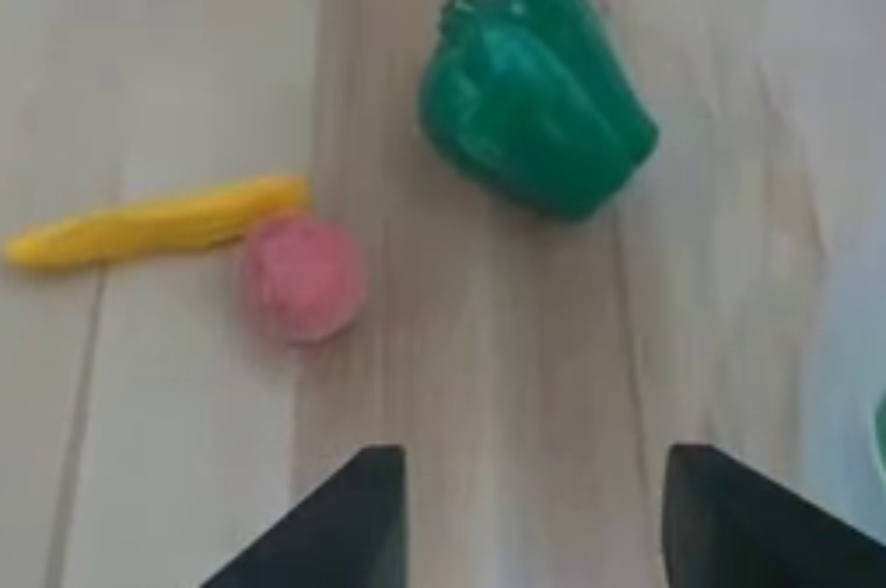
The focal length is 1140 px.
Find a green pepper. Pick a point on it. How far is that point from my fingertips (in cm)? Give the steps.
Where the fingertips would meet: pixel (542, 489), depth ≈ 10.9 cm
Green pepper: pixel (534, 113), depth ≈ 25.1 cm
Ahead = object depth - fingertip depth = 25.1 - 10.9 = 14.2 cm
Right of the fingertips ≈ 1.2 cm
Down from the fingertips ≈ -5.8 cm
Straight-line distance = √(ahead² + right² + down²) = √(14.2² + 1.2² + (-5.8)²) = 15.4 cm
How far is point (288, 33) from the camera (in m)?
0.29
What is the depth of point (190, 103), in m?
0.28
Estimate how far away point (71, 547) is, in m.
0.23
